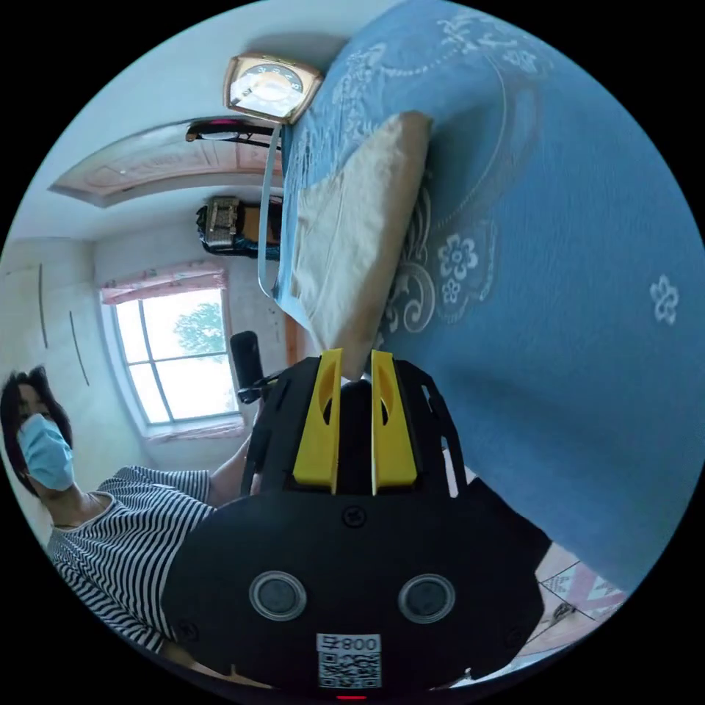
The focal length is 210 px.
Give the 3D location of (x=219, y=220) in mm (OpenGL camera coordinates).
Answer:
(-1755, 1756, -1977)

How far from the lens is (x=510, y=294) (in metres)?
0.132

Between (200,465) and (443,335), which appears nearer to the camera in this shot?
(443,335)

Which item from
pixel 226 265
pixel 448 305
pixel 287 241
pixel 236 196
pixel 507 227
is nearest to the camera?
pixel 507 227

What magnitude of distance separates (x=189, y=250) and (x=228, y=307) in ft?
4.184

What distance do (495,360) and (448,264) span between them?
97mm

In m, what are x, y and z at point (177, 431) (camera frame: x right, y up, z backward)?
(-4.098, -1.694, -3.516)

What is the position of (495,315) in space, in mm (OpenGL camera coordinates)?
(114, 34, -146)

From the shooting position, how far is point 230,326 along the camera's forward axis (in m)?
3.483

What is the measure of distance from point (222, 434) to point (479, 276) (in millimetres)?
5306

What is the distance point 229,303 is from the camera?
130.31 inches

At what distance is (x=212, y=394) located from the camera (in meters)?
3.981

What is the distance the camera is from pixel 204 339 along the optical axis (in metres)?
3.494

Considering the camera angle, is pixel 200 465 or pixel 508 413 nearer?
pixel 508 413

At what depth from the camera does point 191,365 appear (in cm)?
356.9

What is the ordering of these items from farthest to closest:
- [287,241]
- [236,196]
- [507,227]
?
[236,196] > [287,241] > [507,227]

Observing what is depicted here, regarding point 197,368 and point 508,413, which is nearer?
point 508,413

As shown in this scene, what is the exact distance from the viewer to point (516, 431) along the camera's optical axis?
0.137 metres

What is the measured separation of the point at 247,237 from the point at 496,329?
3159mm

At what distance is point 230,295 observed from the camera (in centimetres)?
325.9

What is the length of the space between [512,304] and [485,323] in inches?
1.15

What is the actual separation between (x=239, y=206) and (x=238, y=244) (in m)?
0.550

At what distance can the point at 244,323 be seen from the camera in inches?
140.50
